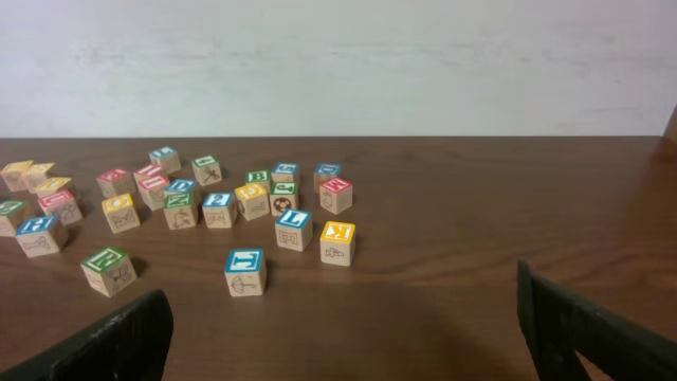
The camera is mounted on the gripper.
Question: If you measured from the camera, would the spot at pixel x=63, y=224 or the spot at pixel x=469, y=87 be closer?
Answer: the spot at pixel x=63, y=224

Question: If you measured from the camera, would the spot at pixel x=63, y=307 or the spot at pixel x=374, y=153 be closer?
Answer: the spot at pixel x=63, y=307

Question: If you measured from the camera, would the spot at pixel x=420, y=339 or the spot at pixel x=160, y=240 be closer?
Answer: the spot at pixel x=420, y=339

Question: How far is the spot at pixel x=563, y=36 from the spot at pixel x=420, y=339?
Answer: around 0.518 m

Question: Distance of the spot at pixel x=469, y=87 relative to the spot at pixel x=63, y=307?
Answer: around 0.601 m

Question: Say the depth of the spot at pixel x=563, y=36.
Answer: around 0.523 m

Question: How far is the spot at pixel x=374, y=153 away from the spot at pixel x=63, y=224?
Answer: around 0.429 m

